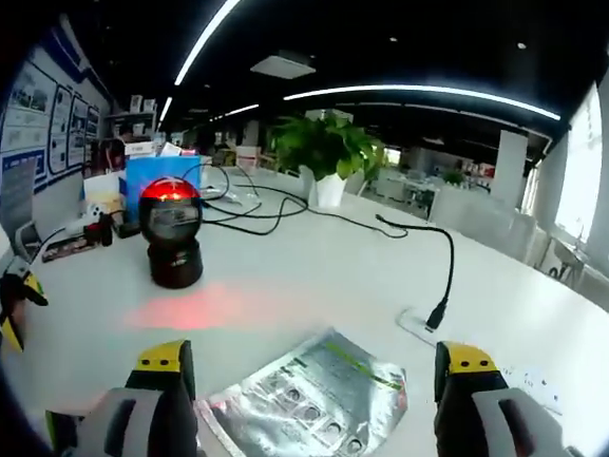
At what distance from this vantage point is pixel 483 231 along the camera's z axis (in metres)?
0.637

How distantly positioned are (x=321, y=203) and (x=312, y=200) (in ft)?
0.101

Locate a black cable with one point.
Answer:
(437, 313)

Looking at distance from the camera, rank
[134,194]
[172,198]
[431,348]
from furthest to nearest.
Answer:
1. [134,194]
2. [172,198]
3. [431,348]

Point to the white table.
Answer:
[289,263]

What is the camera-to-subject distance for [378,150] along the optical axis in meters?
0.630

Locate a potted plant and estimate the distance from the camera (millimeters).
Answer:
[326,152], 611 millimeters

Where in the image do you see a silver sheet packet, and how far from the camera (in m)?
(309, 411), 0.131 m

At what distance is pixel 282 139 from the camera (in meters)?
0.581

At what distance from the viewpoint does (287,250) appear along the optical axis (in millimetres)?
399

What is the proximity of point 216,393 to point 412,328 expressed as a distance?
0.225m

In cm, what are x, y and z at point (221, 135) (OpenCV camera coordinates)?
(-240.8, -264.6, 568.7)

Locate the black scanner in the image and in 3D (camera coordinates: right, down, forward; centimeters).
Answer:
[174,231], at (-15.7, 0.2, 23.8)

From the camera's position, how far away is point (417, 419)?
0.380ft

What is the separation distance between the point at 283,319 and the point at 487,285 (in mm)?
403

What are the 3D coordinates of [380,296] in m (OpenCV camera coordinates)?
(0.107, 0.096, 0.294)

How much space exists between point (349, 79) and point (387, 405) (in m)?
4.655

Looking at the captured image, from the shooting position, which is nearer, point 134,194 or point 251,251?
point 251,251

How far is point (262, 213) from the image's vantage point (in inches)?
23.09

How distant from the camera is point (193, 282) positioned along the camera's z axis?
0.874 feet

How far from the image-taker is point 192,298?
0.801 ft

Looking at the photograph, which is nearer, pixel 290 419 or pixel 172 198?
pixel 290 419

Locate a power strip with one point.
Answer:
(541,391)
